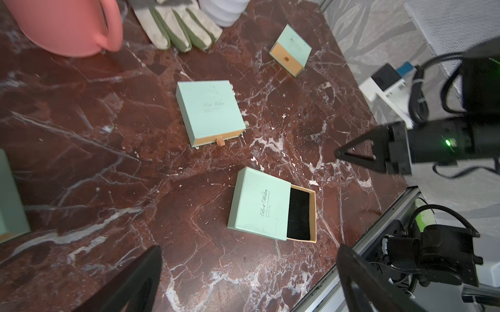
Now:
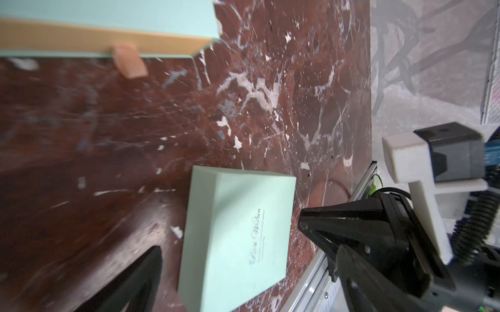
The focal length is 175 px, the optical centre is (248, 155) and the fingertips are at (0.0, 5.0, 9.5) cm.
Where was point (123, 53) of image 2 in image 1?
[219, 139]
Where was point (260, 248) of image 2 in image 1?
[267, 210]
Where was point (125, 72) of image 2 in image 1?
[219, 144]
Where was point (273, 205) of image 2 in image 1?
[275, 190]
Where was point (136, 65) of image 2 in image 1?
[222, 142]
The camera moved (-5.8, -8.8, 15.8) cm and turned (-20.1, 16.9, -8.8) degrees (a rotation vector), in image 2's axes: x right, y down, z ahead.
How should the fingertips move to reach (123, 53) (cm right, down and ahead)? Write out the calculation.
Same point in image 1: (219, 139)
Lens distortion: small
Corrected for the turn = (219, 139) rotated by (20.1, -16.9, 8.8) degrees = (163, 56)
Parallax in x = 163 - 123 = 40 px
Pixels from centre = 163 - 248 = -85 px
Depth = (focal length * move right - pixels from centre * move ahead) / parallax = (175 * (-5.8) - (-85) * 15.8) / 40 = (-1015 - (-1343)) / 40 = 328 / 40 = 8.2 cm
Right of the camera ≈ -5.8 cm
Down from the camera ≈ -4.5 cm
Offset = (right, down, depth) - fingertips = (-5.8, -4.5, 8.2) - (0.0, 5.0, 9.5) = (-5.8, -9.5, -1.3) cm
Is that point where the fingertips would close? no
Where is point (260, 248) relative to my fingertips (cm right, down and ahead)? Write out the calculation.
Same point in image 1: (267, 210)
Lens distortion: small
Corrected for the turn = (267, 210) rotated by (20.1, -16.9, 8.8) degrees = (211, 145)
Parallax in y = 145 - 248 = -103 px
Pixels from centre = 145 - 155 = -10 px
Depth = (focal length * move down - pixels from centre * move ahead) / parallax = (175 * (-8.8) - (-10) * 15.8) / (-103) = (-1540 - (-158)) / (-103) = -1382 / (-103) = 13.4 cm
Right of the camera ≈ 0.9 cm
Down from the camera ≈ 6.7 cm
Offset = (right, down, depth) - fingertips = (0.9, 6.7, 13.4) - (0.0, 5.0, 9.5) = (0.9, 1.7, 3.9) cm
Is that point where the fingertips would close? no
